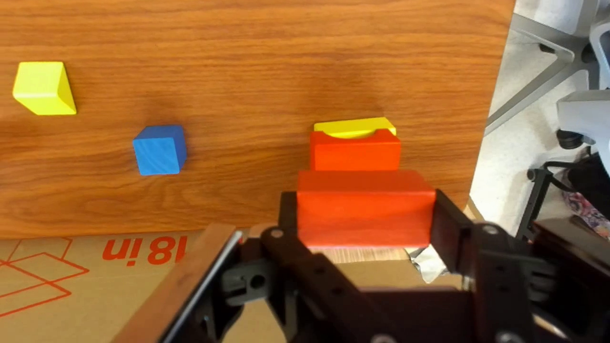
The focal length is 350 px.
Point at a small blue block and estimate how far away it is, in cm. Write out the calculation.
Location: (159, 144)
Edges: (135, 151), (185, 148)
Span in the image = √((185 − 135)² + (151 − 148)²) = 50 px
True span ≈ 3.6 cm
Depth = focal length × true span ÷ span in the image = 350 × 3.6 ÷ 50 = 25.2 cm
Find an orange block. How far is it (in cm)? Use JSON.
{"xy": [363, 208], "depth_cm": 15.6}
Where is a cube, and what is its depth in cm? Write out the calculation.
Location: (41, 88)
Edges: (44, 61), (44, 115)
Span in the image = 115 − 61 = 54 px
True span ≈ 3.9 cm
Depth = focal length × true span ÷ span in the image = 350 × 3.9 ÷ 54 = 25.3 cm
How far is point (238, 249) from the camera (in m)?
0.12
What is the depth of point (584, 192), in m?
1.19
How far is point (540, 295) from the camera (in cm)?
11.8
